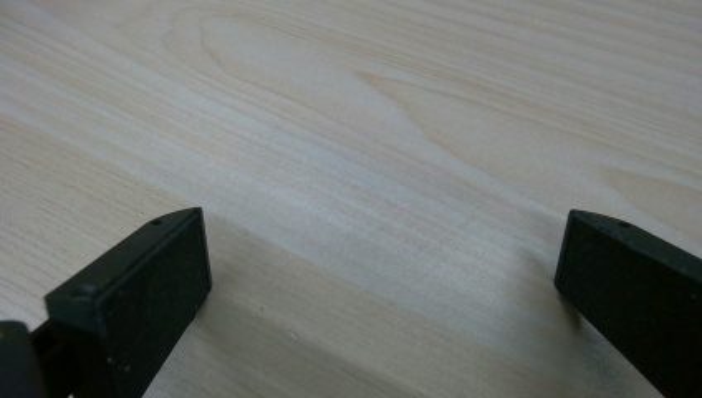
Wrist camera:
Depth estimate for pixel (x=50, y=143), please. ~14.2 centimetres
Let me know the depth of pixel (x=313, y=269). ~12.0 centimetres
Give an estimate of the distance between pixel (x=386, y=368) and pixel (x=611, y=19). ~18.7 centimetres
